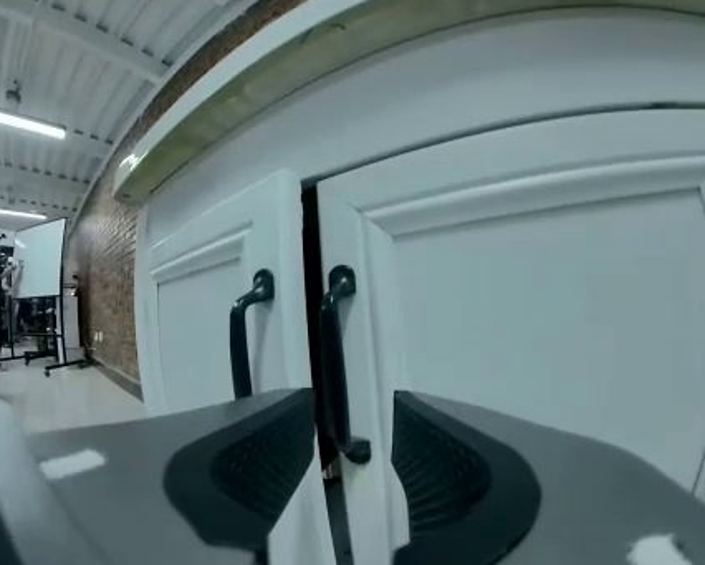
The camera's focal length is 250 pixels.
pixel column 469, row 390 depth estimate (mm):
126
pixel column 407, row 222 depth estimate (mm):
135
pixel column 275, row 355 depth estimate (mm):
140
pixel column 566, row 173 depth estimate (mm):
93
